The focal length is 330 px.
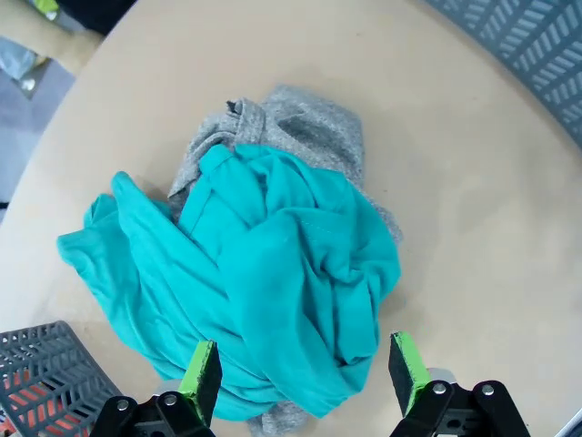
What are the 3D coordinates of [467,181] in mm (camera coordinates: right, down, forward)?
(122, -38, 209)

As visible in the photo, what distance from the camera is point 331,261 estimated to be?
0.152 meters

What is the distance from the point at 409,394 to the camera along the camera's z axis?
0.095 metres

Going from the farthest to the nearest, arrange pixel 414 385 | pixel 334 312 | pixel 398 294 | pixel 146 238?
pixel 398 294, pixel 146 238, pixel 334 312, pixel 414 385

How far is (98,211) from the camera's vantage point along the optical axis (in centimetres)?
24.2

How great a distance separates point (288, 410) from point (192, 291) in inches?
4.37

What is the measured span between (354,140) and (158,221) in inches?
5.23

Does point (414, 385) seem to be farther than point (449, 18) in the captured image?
No

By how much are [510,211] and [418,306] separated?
9.8cm

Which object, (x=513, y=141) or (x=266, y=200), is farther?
(x=513, y=141)

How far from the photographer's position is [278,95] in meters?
0.214

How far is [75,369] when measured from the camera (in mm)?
243

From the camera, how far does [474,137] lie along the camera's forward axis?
20.6cm

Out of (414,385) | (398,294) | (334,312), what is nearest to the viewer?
(414,385)

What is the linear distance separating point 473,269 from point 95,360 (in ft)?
1.147

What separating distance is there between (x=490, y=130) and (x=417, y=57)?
0.076m

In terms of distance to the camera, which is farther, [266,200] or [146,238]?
[146,238]

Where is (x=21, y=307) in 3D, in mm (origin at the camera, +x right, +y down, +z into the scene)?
(-325, 86, 285)

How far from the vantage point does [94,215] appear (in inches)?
9.55

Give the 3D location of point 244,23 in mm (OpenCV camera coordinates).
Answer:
(-42, -170, 225)

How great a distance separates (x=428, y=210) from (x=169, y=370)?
213 millimetres

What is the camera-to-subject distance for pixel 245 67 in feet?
0.747

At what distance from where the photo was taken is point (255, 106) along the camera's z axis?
180 millimetres
